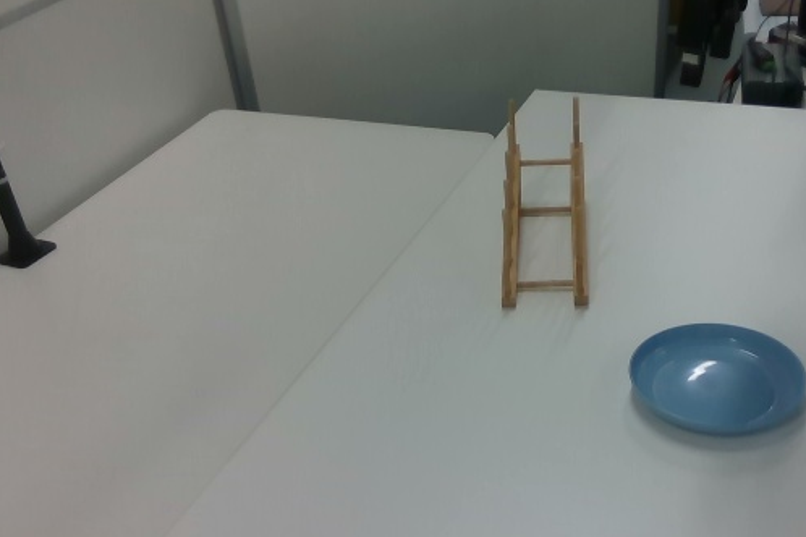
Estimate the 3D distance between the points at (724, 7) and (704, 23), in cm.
4.2
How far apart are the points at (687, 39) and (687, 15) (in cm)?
2.4
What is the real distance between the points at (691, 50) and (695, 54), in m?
0.015
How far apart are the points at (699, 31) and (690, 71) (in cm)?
5.1
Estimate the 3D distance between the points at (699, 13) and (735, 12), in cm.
10.5
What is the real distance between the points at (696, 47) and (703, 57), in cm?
3.1
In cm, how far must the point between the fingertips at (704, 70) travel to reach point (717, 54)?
4.4
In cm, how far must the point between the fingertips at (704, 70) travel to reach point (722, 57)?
4.4
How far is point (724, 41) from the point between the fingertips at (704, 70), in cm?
4.8
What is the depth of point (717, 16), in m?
0.989
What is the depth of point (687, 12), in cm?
96.6
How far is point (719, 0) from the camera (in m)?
0.987
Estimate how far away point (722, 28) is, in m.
1.072
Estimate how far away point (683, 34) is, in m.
0.982
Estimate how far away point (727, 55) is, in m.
1.085
